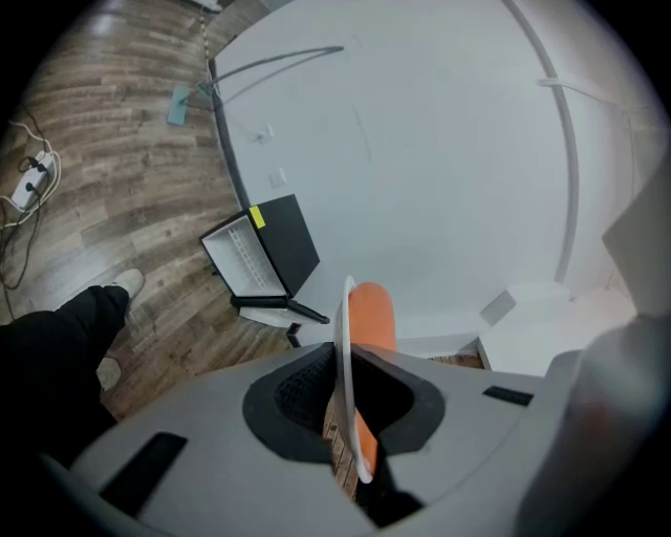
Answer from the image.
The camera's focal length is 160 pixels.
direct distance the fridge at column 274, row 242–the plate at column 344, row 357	582 mm
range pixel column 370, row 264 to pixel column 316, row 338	693 mm
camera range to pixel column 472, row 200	581 mm
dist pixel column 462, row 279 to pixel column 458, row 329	310 mm
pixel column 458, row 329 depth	780 mm
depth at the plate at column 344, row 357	95 mm
